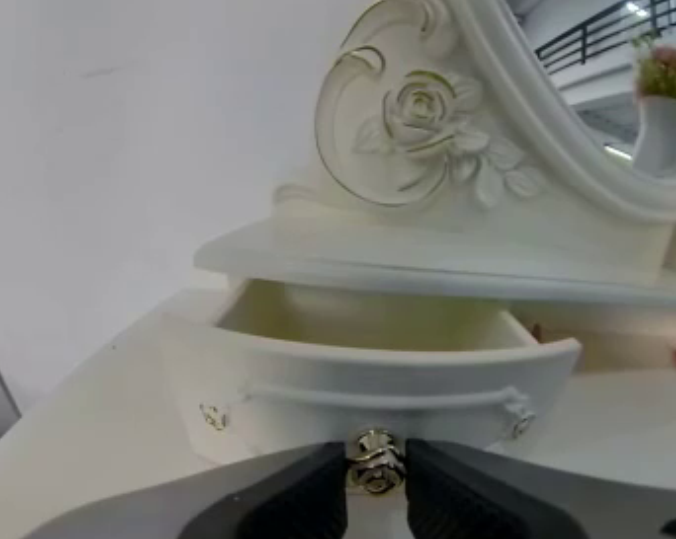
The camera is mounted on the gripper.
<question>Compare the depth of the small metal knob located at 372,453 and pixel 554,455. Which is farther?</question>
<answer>pixel 554,455</answer>
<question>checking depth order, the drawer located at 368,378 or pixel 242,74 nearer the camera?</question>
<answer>drawer located at 368,378</answer>
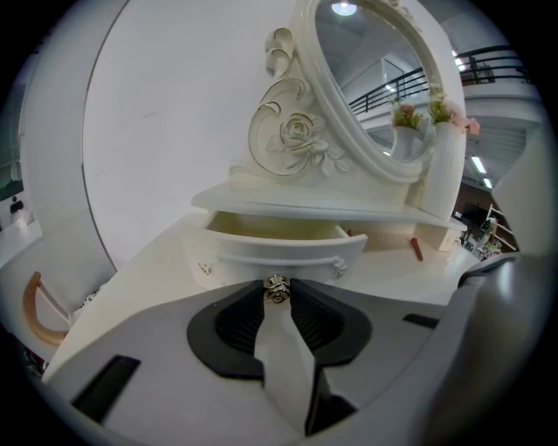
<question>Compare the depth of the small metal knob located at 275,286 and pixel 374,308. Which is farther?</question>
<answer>small metal knob located at 275,286</answer>
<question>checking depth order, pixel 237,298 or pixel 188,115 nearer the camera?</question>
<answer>pixel 237,298</answer>
